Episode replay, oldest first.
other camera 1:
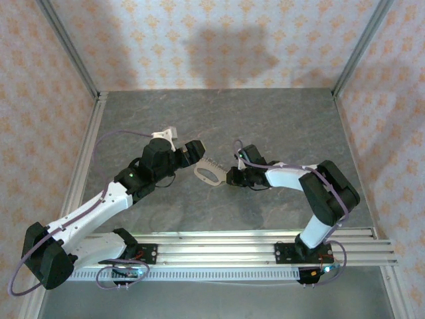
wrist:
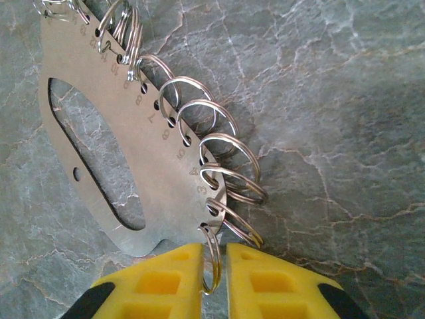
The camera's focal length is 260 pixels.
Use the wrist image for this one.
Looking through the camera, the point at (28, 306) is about 19.9 cm away.
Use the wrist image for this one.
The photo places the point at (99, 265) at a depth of 14.1 cm.
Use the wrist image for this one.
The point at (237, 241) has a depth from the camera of 9.3 cm.
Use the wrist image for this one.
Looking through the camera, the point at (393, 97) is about 6.4 cm away.
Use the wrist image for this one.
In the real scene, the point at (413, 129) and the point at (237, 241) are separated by 6.2 cm, point to point.
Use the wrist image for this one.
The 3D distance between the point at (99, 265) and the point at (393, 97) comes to 15.2 cm.
